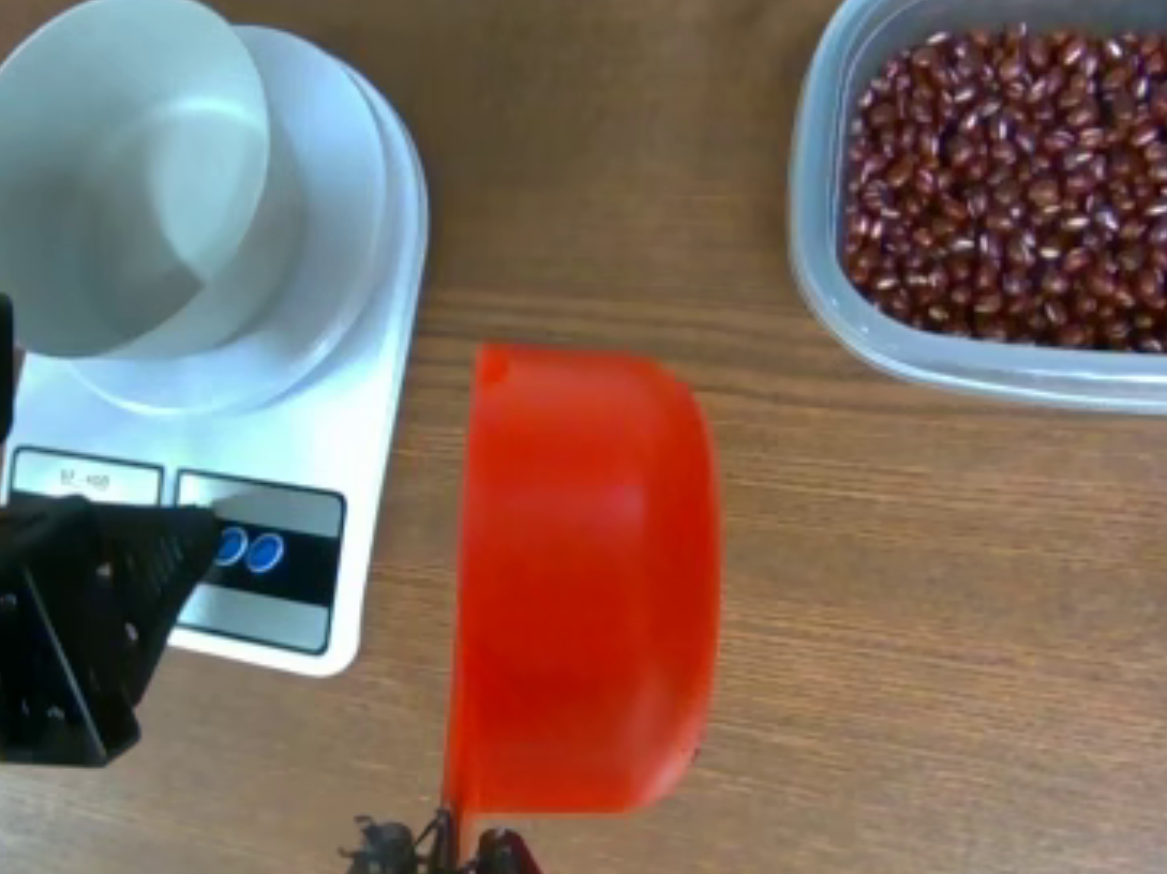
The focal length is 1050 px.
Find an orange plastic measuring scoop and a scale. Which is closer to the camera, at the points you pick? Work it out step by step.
Orange plastic measuring scoop: at (586, 573), depth ≈ 9.4 cm
Scale: at (245, 428), depth ≈ 36.5 cm
Depths: 9.4 < 36.5
Closer: orange plastic measuring scoop
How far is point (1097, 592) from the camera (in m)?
0.29
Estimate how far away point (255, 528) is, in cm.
36.1
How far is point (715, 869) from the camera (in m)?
0.32
